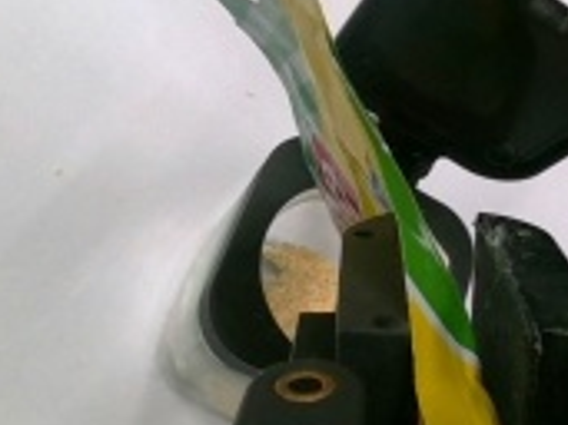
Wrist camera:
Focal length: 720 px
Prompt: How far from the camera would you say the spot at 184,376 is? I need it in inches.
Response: 10.4 in.

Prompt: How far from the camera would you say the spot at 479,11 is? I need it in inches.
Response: 6.8 in.

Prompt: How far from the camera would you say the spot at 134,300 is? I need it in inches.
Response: 10.6 in.

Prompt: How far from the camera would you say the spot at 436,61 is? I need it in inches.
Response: 7.5 in.

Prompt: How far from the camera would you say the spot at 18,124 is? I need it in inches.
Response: 10.9 in.

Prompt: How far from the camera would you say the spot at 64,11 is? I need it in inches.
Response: 11.8 in.

